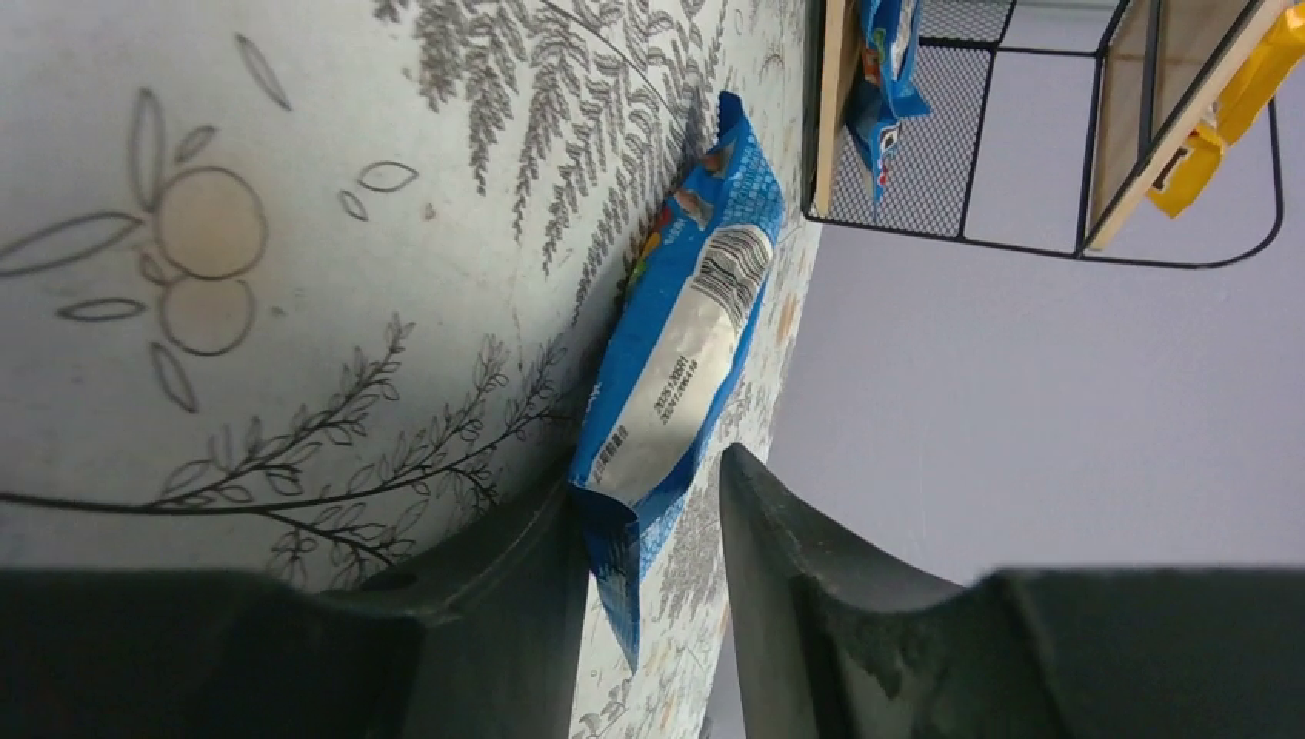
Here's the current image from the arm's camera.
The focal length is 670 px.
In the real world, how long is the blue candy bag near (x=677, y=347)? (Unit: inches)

4.3 inches

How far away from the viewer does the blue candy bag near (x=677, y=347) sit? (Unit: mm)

132 millimetres

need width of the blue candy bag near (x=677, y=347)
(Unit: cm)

2.8 centimetres

